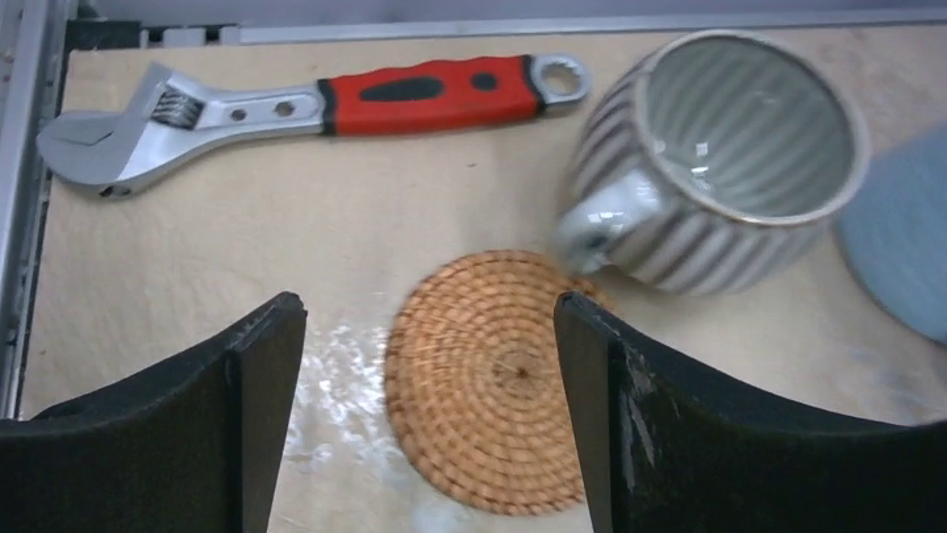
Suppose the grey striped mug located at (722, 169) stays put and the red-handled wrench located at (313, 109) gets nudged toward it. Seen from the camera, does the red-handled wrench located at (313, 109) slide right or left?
right
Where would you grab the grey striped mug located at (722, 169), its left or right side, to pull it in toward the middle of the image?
left
